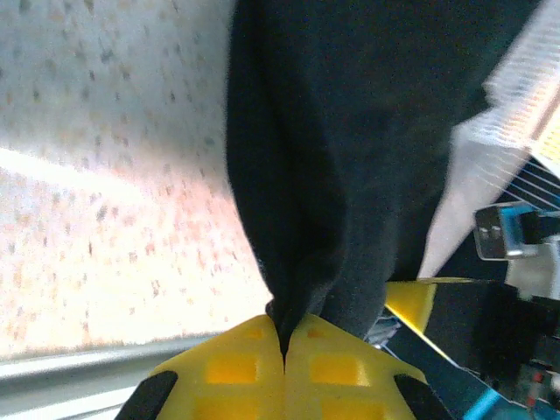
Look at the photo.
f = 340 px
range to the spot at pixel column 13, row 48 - 0.081 m
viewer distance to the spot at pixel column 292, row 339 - 0.076 m
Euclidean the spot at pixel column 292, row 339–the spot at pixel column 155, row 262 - 0.097 m
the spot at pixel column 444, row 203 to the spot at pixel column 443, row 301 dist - 0.239 m
